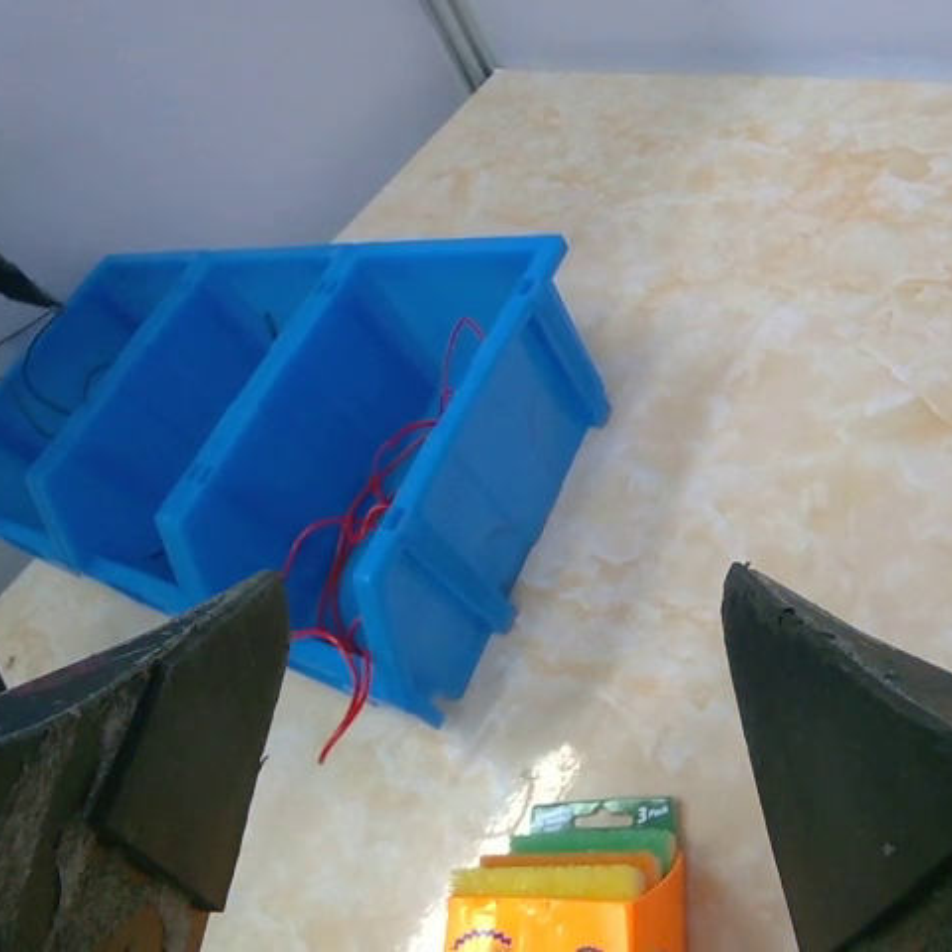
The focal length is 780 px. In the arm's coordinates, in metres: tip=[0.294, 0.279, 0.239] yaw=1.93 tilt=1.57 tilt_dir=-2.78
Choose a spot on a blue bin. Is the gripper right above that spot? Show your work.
Blue bin: pixel (354, 367)
Where the gripper would land: (739, 862)
Offset right in the image ≈ -0.170 m
Offset up in the image ≈ 0.279 m
Image right, in the arm's axes = (cos(yaw), sin(yaw)) = (cos(1.93), sin(1.93)) = (-0.352, 0.936)
Image up, in the arm's axes = (-sin(yaw), cos(yaw)) = (-0.936, -0.352)
Move = offset right × image right + offset up × image up = -0.170 × (-0.352, 0.936) + 0.279 × (-0.936, -0.352) = (-0.201, -0.257) m
New position = tip + move = (0.294, 0.279) + (-0.201, -0.257) = (0.093, 0.022) m
Distance to move = √((-0.201)² + (-0.257)²) = 0.326 m
Lined up (within 0.02 m)? 0.326 ≥ 0.02, so no
